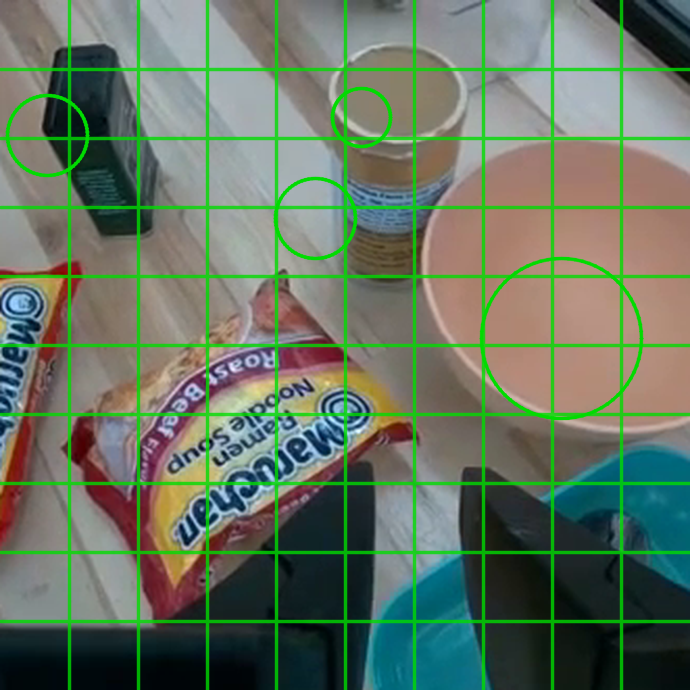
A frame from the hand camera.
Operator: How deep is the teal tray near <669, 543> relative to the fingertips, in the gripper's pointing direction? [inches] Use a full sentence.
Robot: Only counting the approach direction, the teal tray near <669, 543> is forward of the fingertip plane by 6.1 in.
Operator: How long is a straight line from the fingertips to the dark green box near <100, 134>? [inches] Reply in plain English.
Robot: Straight-line range from the fingertips to the dark green box near <100, 134>: 11.0 in.
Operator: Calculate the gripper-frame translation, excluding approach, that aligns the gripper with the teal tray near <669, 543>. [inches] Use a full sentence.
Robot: The planar move that aligns the end effector with the teal tray near <669, 543> is 5.0 in right and 4.6 in down.
